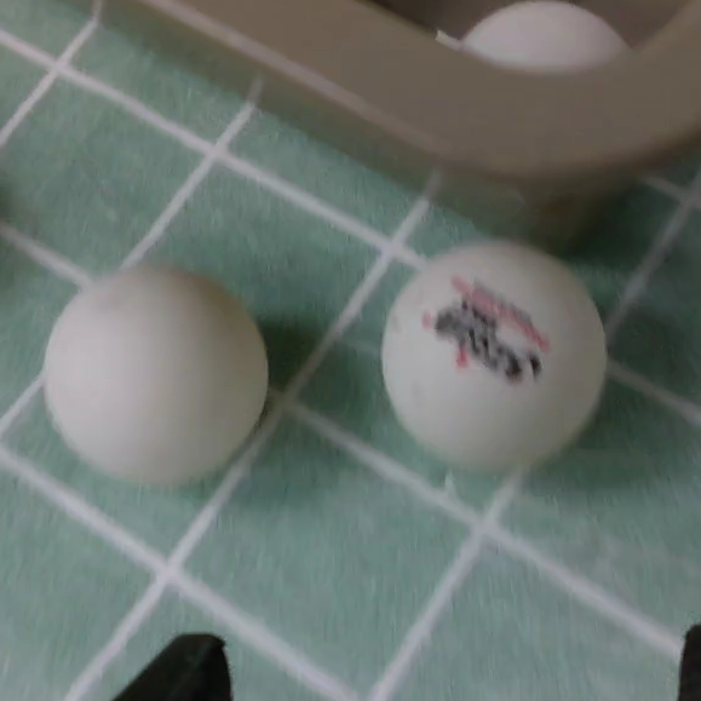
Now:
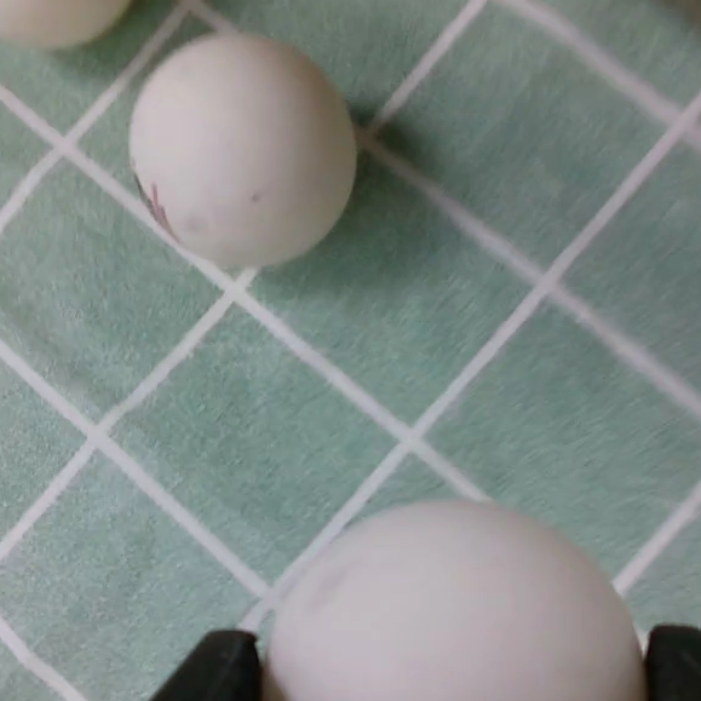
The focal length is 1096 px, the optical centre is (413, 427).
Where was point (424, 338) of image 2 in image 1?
[0, 356]
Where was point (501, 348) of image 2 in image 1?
hidden
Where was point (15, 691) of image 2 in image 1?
out of view
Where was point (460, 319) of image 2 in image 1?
[32, 335]
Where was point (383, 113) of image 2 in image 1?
out of view
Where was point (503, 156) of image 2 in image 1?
[68, 197]
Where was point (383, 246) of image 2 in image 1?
out of view
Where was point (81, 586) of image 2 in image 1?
out of view
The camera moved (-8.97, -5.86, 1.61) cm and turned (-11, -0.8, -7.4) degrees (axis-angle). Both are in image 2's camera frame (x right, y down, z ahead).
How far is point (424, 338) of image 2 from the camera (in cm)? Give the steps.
Match in image 1: (0, 356)
Lens distortion: small
Corrected for the turn = (0, 356) rotated by (11, 0.8, 7.4) degrees = (30, 87)
Disparity in x = 30 - 424 = -394 px
Pixels from centre = 30 - 413 = -383 px
Depth = (focal length · move right - pixels from centre · move ahead) / disparity = (1096 · (-8.97) - (-383) · 1.61) / (-394) = (-9831.12 - (-616.63)) / (-394) = -9214.49 / (-394) = 23.4 cm
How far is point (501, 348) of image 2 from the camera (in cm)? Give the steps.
Match in image 1: hidden, so can't triangulate
Depth by eye ≈ 23.3 cm
